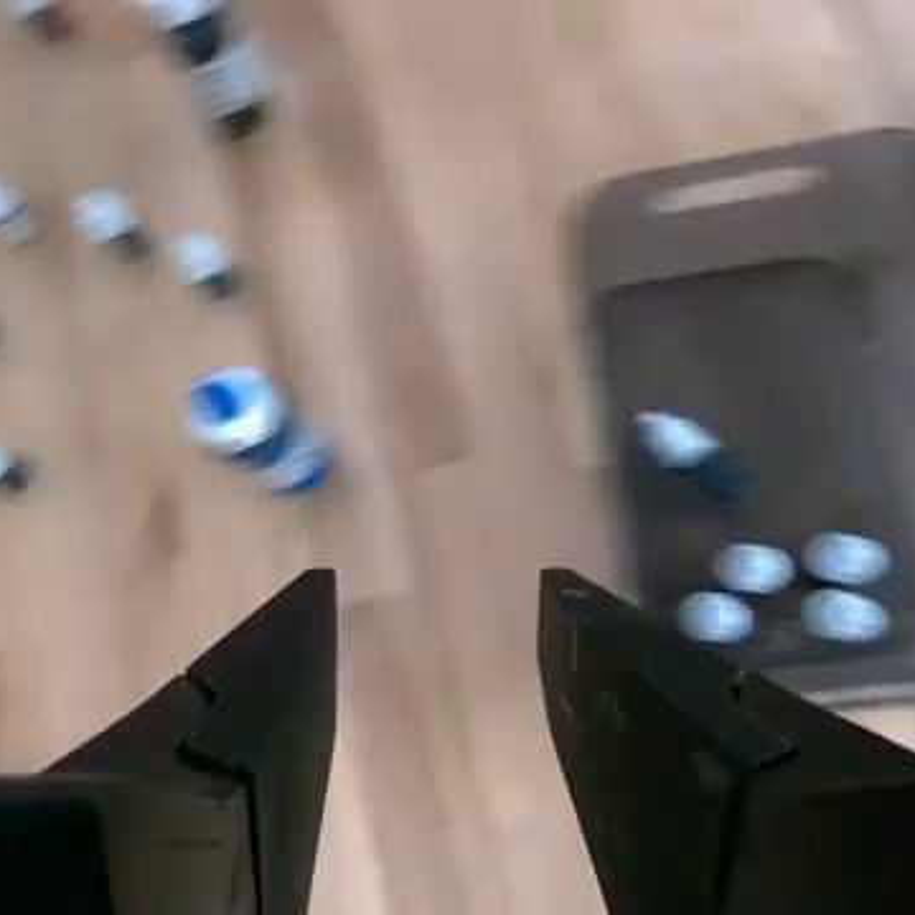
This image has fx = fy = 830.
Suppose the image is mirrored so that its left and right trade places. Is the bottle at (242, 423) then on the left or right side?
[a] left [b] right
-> [b] right
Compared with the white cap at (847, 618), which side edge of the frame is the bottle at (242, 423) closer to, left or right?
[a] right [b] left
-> [b] left
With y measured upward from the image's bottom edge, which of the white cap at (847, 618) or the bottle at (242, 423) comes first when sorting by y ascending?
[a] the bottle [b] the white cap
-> [b] the white cap
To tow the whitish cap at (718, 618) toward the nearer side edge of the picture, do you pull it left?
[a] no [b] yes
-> [a] no
